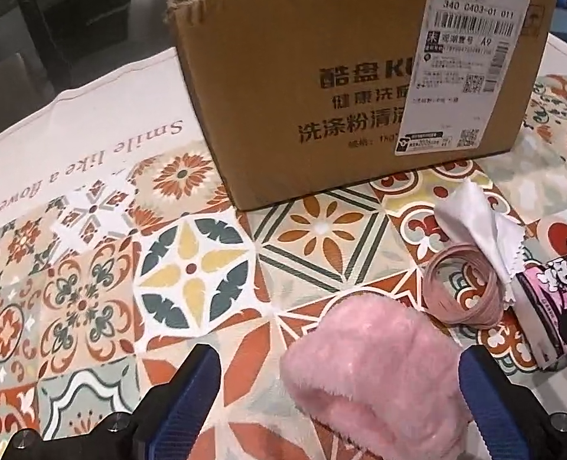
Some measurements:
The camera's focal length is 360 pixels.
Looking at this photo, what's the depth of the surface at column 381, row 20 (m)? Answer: 0.161
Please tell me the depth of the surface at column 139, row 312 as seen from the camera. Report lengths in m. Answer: 0.222
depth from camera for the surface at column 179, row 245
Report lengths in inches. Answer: 9.8
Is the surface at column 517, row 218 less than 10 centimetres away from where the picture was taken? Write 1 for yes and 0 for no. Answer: 0
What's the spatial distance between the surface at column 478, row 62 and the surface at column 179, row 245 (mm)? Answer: 233
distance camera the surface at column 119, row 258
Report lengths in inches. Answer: 10.0
